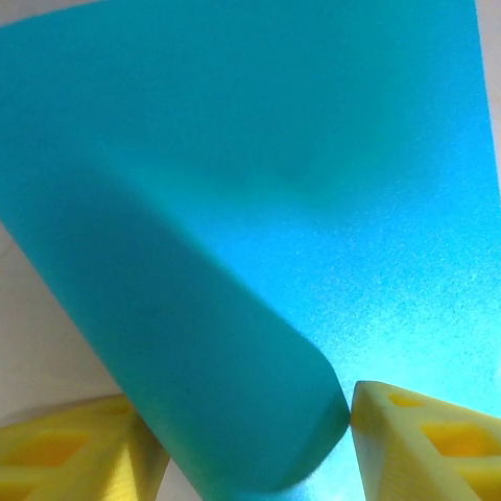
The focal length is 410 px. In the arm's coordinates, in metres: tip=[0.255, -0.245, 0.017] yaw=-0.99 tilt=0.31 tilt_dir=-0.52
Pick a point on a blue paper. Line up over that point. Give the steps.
Blue paper: pixel (165, 146)
Where the gripper would land: (250, 402)
Gap right in the image ~ -0.016 m
Gap up in the image ~ 0.058 m
Image right, in the arm's axes = (cos(yaw), sin(yaw)) = (cos(-0.99), sin(-0.99)) = (0.549, -0.836)
Image up, in the arm's axes = (-sin(yaw), cos(yaw)) = (0.836, 0.549)
Move = gap right * image right + gap up * image up = -0.016 * (0.549, -0.836) + 0.058 * (0.836, 0.549) = (0.040, 0.045) m
Goal = tip + move = (0.255, -0.245) + (0.040, 0.045) = (0.295, -0.200) m
Length of the move = sqrt(0.040**2 + 0.045**2) = 0.060 m
Lined up before moving (within 0.02 m)? 0.060 >= 0.02, so no
